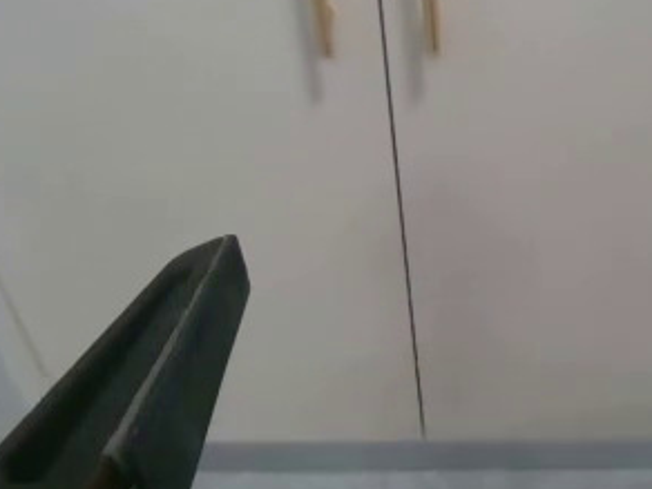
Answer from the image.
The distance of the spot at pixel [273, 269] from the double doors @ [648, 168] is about 14.6 in.
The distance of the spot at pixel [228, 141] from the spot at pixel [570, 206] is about 12.3 in.
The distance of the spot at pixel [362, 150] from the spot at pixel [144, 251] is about 9.6 in.
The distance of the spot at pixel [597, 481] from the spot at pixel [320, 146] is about 23.0 in.
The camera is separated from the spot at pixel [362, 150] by 25.7 in.
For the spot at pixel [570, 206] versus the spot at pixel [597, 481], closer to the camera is the spot at pixel [570, 206].
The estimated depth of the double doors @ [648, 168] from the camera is 24.1 in.
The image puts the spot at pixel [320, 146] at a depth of 25.8 in.
